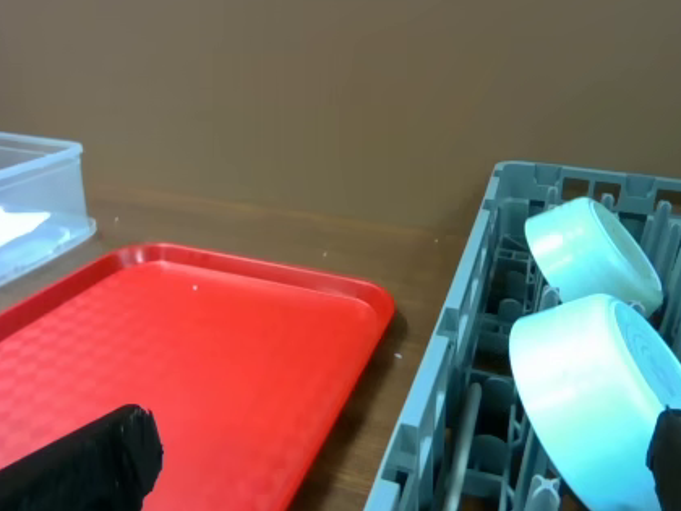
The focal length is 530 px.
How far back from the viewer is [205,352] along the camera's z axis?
0.424 m

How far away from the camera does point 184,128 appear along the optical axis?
70.2cm

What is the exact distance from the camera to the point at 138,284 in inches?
20.60

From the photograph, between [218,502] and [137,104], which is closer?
[218,502]

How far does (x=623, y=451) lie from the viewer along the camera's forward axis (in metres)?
0.206

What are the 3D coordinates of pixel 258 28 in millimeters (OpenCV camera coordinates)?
(-92, -260, 606)

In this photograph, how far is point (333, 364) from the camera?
40.8cm

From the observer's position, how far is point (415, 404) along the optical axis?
225mm

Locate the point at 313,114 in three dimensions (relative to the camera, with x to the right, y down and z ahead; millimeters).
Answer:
(-30, -168, 628)

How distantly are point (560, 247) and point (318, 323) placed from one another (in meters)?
0.209

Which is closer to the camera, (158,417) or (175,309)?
(158,417)

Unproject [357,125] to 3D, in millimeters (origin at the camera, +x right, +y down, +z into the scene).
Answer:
(22, -152, 614)

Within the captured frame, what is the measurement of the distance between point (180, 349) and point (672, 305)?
1.286ft

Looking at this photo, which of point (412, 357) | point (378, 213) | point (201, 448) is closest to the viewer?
point (201, 448)

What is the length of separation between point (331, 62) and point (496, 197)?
0.832 feet

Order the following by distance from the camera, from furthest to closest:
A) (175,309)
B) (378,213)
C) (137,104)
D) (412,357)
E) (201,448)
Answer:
(137,104) > (378,213) > (175,309) > (412,357) > (201,448)

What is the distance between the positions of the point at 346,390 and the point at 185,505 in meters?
0.118

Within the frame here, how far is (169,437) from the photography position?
348 mm

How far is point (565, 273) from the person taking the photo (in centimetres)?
34.6

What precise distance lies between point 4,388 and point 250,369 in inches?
6.59

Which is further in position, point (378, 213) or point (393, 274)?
point (378, 213)

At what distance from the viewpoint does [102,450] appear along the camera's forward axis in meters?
0.084

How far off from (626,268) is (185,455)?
0.307m
